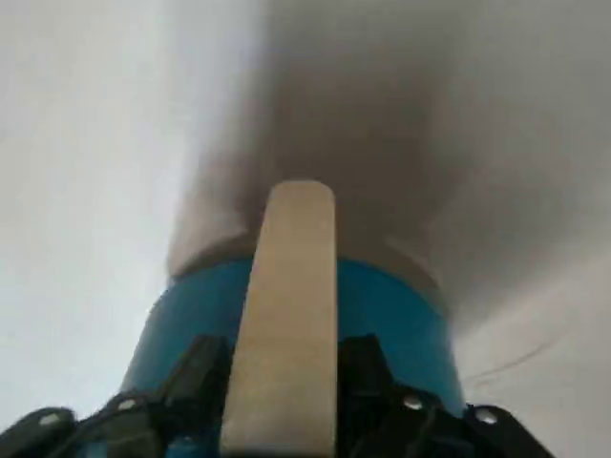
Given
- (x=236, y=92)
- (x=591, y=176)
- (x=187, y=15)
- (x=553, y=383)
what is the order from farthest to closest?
(x=553, y=383)
(x=591, y=176)
(x=236, y=92)
(x=187, y=15)

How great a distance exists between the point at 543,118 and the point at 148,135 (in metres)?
0.195

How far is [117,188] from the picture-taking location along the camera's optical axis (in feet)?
0.701

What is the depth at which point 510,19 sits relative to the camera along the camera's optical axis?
147mm

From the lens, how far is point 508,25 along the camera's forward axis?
5.83 inches

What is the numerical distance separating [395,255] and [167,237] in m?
0.149

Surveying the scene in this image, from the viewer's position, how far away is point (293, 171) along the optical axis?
0.201m

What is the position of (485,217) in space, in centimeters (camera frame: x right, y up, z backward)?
(10.4, 0.9, -21.6)

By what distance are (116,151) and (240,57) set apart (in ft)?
0.286

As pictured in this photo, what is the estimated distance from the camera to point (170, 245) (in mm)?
244

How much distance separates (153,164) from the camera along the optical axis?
0.202m

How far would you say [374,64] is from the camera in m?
0.161

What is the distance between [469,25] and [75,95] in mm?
181

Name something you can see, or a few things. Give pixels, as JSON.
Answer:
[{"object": "green air fryer", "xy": [391, 316]}, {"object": "drawer handle", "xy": [291, 286]}]

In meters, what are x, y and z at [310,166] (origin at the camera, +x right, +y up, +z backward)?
(0.001, 0.036, -0.198)

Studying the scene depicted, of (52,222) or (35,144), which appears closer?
(35,144)

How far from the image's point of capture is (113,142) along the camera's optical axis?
0.193m

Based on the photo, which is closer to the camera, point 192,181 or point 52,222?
point 192,181
